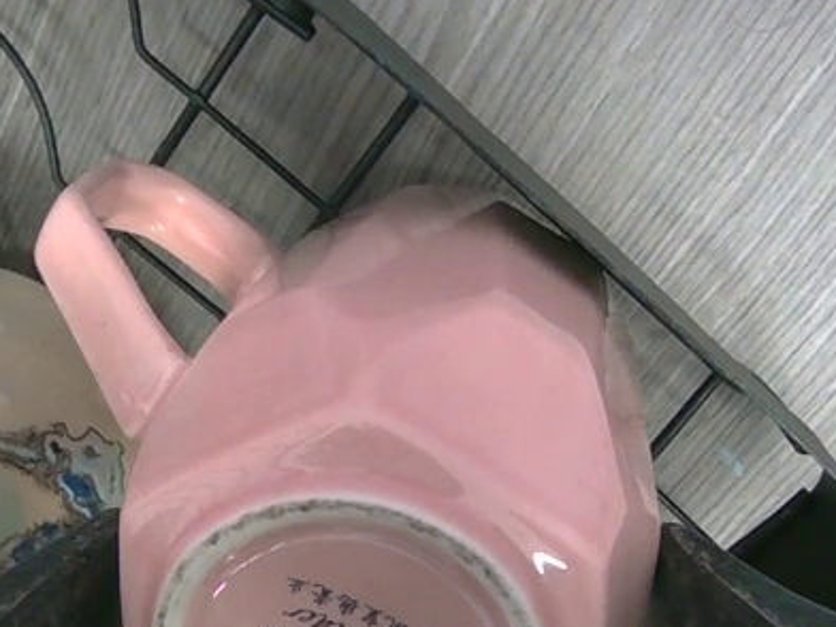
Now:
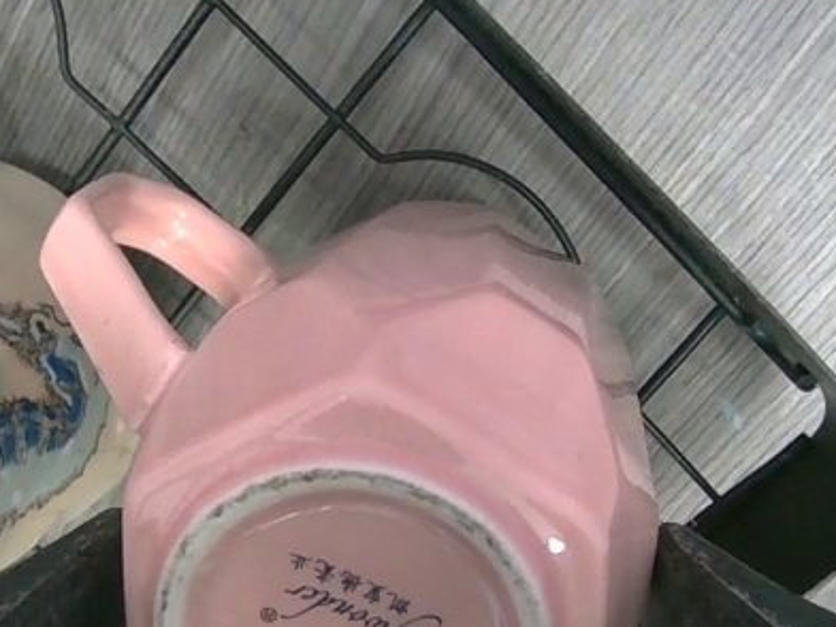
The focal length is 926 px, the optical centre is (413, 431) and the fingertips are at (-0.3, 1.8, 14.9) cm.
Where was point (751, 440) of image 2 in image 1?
[752, 487]
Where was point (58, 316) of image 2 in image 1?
[70, 429]
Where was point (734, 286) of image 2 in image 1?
[718, 358]
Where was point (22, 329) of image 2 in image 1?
[37, 454]
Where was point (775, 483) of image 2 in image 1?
[776, 539]
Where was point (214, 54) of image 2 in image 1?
[198, 147]
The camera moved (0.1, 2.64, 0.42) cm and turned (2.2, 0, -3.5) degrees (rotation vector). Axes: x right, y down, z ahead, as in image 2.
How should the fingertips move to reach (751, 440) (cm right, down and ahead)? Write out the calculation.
Match in image 1: (752, 487)
Lens distortion: small
Without the rotation = (752, 487) rotated by (-2.2, 0, 3.5) degrees = (748, 543)
Shift in y = 543 − 440 = 103 px
Pixels from centre = 543 − 431 = 112 px
Depth = (focal length × move down − pixels from centre × move ahead) ÷ shift = (926 × 2.64 − 112 × 0.42) ÷ 103 = (2444.64 − 47.04) ÷ 103 = 2397.6 ÷ 103 = 23.3 cm
Right of the camera = (x − centre x) × depth ÷ focal length = (751 − 413) × 23.3 ÷ 926 = 8.5 cm
Down from the camera = (y − centre y) × depth ÷ focal length = (440 − 431) × 23.3 ÷ 926 = 0.2 cm
Offset = (right, down, depth) − fingertips = (8.5, 0.2, 23.3) − (-0.3, 1.8, 14.9) = (8.8, -1.6, 8.4) cm
Would closing now pinch that exact spot? no
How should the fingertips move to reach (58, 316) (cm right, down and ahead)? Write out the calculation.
Match in image 1: (70, 429)
Lens distortion: small
Without the rotation = (70, 429) rotated by (-2.2, 0, 3.5) degrees = (70, 444)
Shift in y = 444 − 316 = 128 px
Pixels from centre = 444 − 431 = 13 px
Depth = (focal length × move down − pixels from centre × move ahead) ÷ shift = (926 × 2.64 − 13 × 0.42) ÷ 128 = (2444.64 − 5.46) ÷ 128 = 2439.18 ÷ 128 = 19.1 cm
Right of the camera = (x − centre x) × depth ÷ focal length = (58 − 413) × 19.1 ÷ 926 = -7.3 cm
Down from the camera = (y − centre y) × depth ÷ focal length = (316 − 431) × 19.1 ÷ 926 = -2.4 cm
Offset = (right, down, depth) − fingertips = (-7.3, -2.4, 19.1) − (-0.3, 1.8, 14.9) = (-7.0, -4.2, 4.2) cm
Would closing now pinch that exact spot? no
